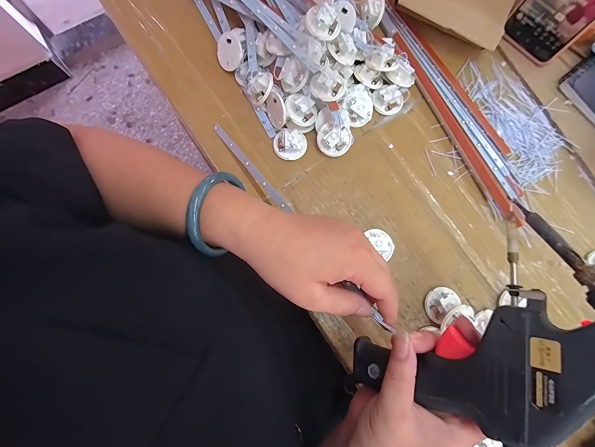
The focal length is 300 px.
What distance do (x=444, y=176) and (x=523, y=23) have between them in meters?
0.21

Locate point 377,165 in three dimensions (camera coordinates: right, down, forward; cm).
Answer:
(9.6, -6.8, 35.2)

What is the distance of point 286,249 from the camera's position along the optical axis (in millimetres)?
209

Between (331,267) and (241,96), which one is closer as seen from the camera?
(331,267)

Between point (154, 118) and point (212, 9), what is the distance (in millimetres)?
983

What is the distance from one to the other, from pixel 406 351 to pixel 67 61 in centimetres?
162.5

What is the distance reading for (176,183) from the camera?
0.24 m

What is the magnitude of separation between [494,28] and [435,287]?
1.016ft

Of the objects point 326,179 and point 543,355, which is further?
point 326,179

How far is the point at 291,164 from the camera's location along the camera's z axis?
1.146 ft

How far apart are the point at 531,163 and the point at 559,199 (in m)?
0.05

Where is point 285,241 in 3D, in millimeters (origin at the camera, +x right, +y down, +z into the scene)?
(-8, 13, 212)

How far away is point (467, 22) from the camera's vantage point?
13.69 inches

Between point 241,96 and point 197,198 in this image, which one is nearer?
point 197,198

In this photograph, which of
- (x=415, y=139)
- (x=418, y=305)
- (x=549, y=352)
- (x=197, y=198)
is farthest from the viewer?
(x=415, y=139)

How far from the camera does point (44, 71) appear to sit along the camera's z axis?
1.18m

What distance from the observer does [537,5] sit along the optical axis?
343 mm

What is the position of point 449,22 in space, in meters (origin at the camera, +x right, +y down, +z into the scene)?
(0.179, -0.235, 0.349)

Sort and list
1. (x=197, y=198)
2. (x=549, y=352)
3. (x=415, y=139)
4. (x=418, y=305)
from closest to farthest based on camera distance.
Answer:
(x=549, y=352) < (x=197, y=198) < (x=418, y=305) < (x=415, y=139)

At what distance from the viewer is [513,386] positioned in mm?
179

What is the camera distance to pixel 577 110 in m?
0.36

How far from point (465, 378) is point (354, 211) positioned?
0.625 feet

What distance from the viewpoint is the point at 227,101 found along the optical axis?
35.8 cm
